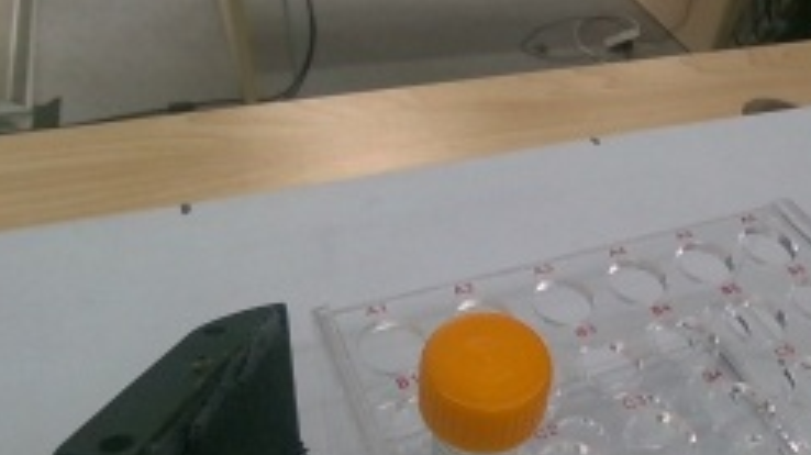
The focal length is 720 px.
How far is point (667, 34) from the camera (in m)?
1.996
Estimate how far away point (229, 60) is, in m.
1.674
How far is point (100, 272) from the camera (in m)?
0.276
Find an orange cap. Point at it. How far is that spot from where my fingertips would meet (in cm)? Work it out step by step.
Where the fingertips would meet: at (567, 346), depth ≈ 11.2 cm
Orange cap: at (486, 364), depth ≈ 11.1 cm
Forward = object depth − fingertip depth = 11.1 − 11.2 = -0.1 cm
Right of the fingertips ≈ -1.3 cm
Down from the fingertips ≈ 0.3 cm
Straight-line distance = √(forward² + right² + down²) = √((-0.1)² + (-1.3)² + 0.3²) = 1.3 cm
